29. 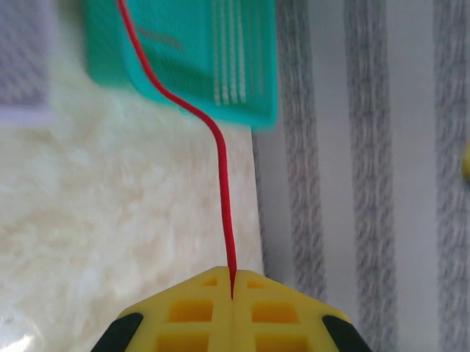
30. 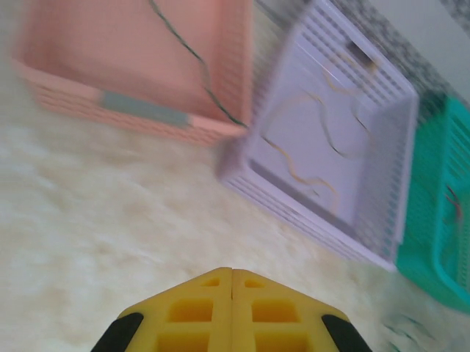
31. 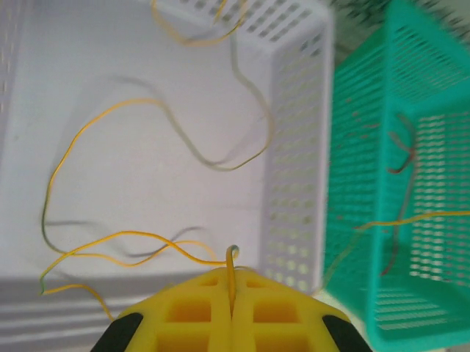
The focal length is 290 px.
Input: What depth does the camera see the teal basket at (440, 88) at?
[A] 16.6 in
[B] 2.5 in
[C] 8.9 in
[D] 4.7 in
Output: A
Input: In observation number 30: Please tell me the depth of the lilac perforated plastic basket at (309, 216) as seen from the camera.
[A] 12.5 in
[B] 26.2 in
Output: A
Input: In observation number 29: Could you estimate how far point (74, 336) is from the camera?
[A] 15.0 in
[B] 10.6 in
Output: B
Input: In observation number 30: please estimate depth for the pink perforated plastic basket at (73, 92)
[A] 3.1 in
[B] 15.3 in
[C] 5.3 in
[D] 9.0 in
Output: D
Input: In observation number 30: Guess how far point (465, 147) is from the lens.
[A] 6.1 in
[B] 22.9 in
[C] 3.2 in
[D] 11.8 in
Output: B
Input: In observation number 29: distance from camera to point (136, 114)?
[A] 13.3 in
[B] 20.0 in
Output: A
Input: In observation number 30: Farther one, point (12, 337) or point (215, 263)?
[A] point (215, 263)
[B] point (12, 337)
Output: A
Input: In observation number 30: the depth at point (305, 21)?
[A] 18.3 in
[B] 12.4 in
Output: A
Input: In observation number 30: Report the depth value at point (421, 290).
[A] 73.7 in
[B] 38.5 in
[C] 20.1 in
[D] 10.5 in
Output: C
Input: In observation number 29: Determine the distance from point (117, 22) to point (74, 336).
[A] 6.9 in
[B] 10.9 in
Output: B
